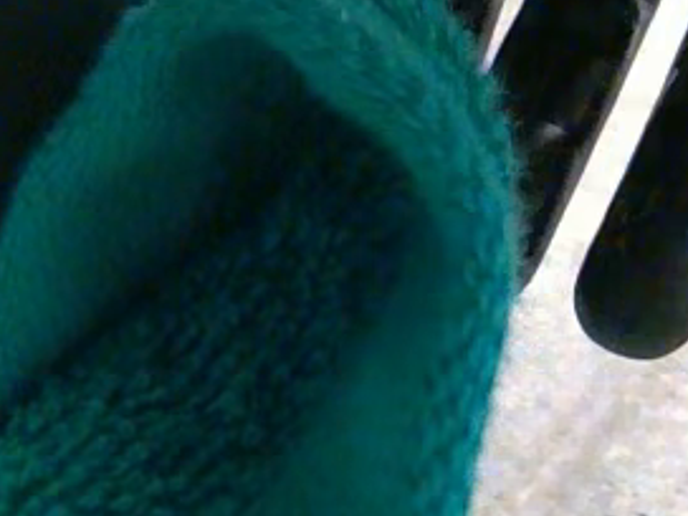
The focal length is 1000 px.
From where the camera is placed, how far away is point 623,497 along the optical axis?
667mm

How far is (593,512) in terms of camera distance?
26.38 inches

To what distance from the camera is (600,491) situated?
2.210ft

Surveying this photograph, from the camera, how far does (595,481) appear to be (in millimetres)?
677

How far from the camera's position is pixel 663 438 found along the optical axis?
67.1 centimetres
